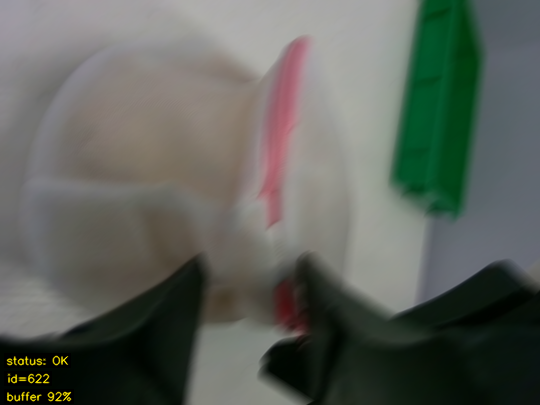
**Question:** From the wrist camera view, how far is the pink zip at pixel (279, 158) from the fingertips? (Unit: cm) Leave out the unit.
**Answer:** 5

